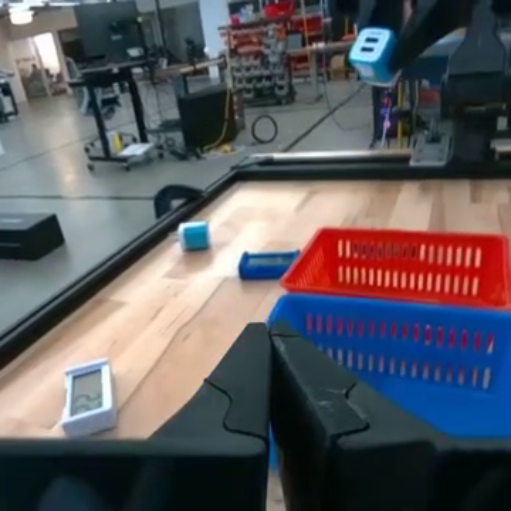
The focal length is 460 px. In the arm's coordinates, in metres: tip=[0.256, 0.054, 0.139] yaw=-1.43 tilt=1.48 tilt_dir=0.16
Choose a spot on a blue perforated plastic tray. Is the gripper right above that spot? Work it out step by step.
Blue perforated plastic tray: at (450, 359)
Spot straight below the gripper: below the picture
Offset right in the picture ≈ 0.114 m
Offset up in the picture ≈ 0.147 m
Picture right, in the arm's axes = (cos(yaw), sin(yaw)) = (cos(-1.43), sin(-1.43)) = (0.140, -0.990)
Picture up, in the arm's axes = (-sin(yaw), cos(yaw)) = (0.990, 0.140)
Move = offset right × picture right + offset up × picture up = 0.114 × (0.140, -0.990) + 0.147 × (0.990, 0.140) = (0.161, -0.092) m
New position = tip + move = (0.256, 0.054) + (0.161, -0.092) = (0.417, -0.038) m
Distance to move = √(0.161² + (-0.092)²) = 0.185 m
Lined up (within 0.02 m)? 0.185 ≥ 0.02, so no
